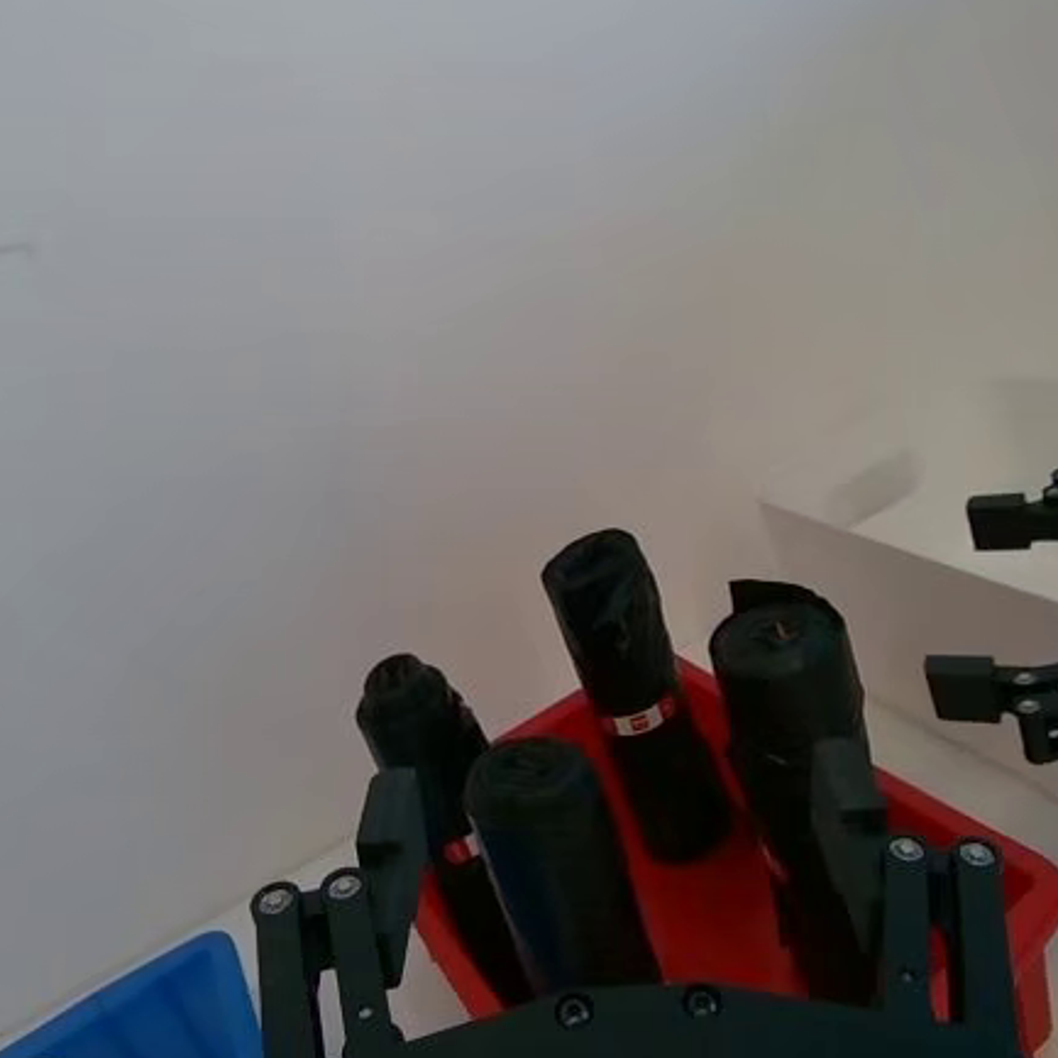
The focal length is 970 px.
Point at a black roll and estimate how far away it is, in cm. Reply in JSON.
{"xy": [538, 812], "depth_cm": 27.3}
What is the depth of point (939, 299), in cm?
68.7
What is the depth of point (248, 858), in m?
0.518
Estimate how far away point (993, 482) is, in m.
0.614
